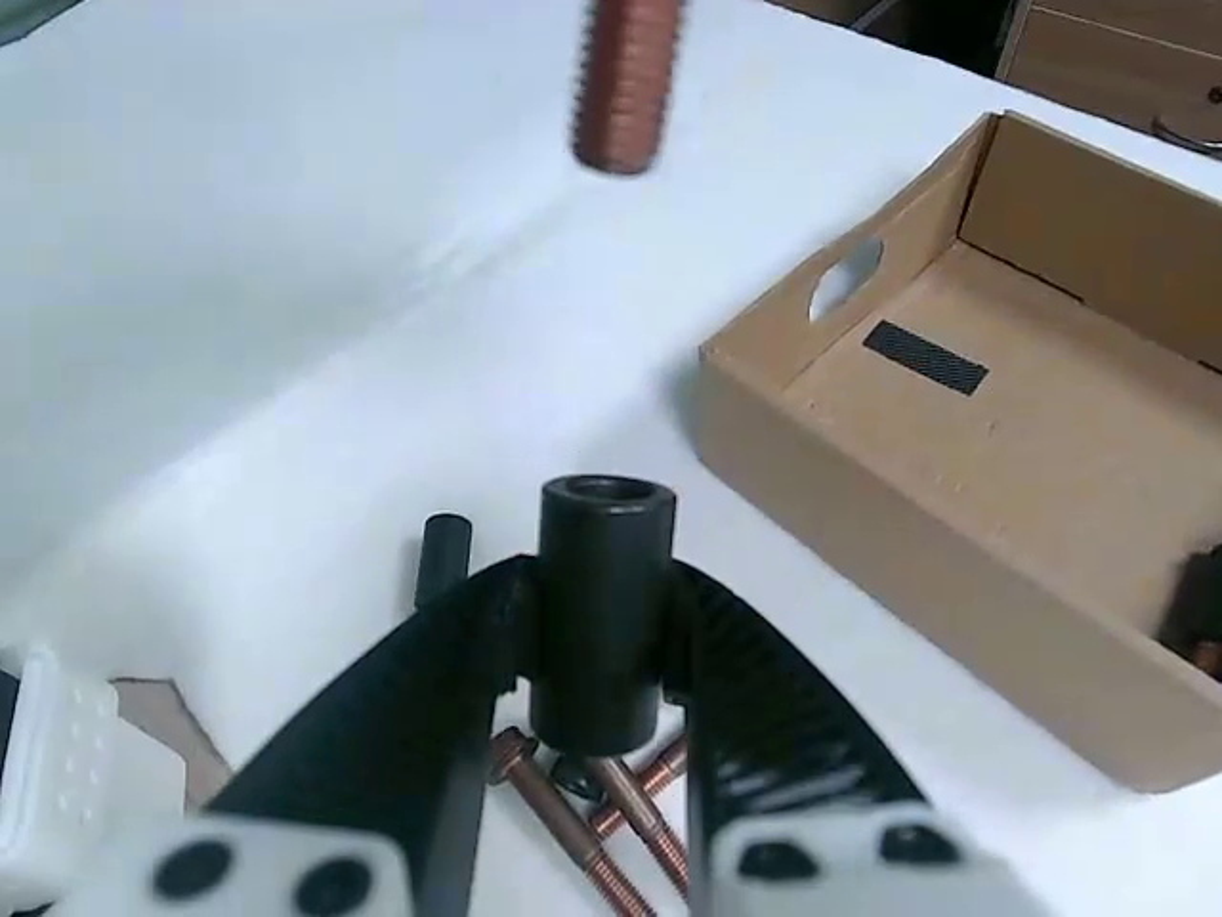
teleop here, will the black sleeve located at 608,606 fit between the pads at 4cm open? -> Yes
How much length does the black sleeve located at 608,606 have? Roughly is fine. -> 4cm
How far off is the black sleeve located at 608,606 from whoever took this picture? Roughly is fine. -> 13cm
